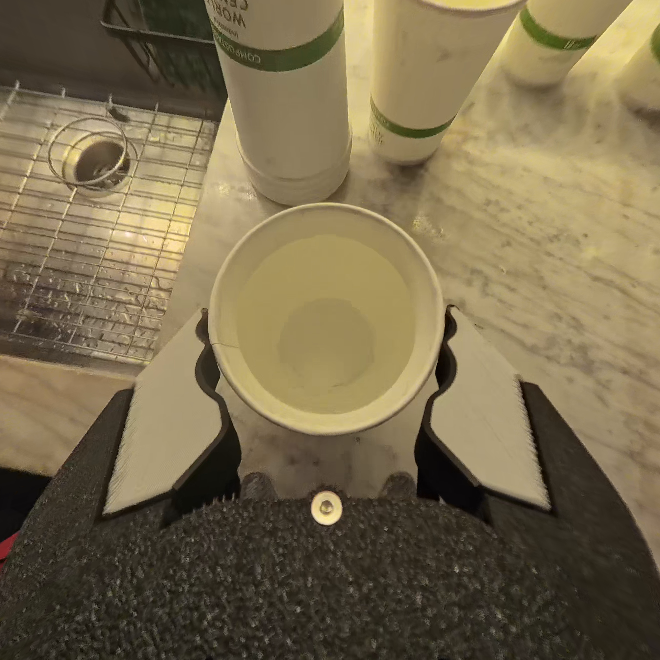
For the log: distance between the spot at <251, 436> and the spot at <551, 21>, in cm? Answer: About 38.3 centimeters.
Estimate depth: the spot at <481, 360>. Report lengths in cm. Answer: About 9.4 centimeters.
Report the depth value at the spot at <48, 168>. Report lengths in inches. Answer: About 17.1 inches.
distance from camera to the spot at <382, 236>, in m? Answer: About 0.123 meters.
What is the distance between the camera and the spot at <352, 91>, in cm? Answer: About 25.3 centimeters.
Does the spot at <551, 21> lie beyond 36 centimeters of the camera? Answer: No.
